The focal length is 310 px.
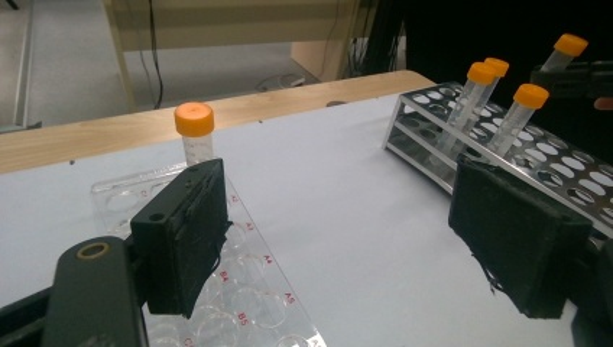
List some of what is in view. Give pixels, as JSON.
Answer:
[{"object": "clear plastic rack", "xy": [246, 288]}]

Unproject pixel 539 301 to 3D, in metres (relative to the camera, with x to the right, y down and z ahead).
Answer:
(0.052, 0.029, 0.069)

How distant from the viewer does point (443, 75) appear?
50.98 inches

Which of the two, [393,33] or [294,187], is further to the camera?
[393,33]

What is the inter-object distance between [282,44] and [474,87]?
2506 mm

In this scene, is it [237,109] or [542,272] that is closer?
[542,272]

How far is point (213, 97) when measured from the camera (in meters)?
1.78

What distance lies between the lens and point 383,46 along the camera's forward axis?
1450 millimetres

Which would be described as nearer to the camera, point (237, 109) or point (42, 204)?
point (42, 204)

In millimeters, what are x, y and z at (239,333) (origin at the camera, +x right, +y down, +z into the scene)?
(-30, 71, 139)

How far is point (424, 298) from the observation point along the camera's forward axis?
0.788ft

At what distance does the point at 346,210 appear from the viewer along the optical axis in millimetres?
300

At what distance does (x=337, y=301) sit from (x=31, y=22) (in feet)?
10.17

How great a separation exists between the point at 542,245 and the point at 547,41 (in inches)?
44.81

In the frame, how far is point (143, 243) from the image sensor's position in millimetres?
63

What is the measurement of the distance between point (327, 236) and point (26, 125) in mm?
1720

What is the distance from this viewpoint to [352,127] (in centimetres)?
41.3

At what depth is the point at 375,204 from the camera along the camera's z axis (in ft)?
1.02
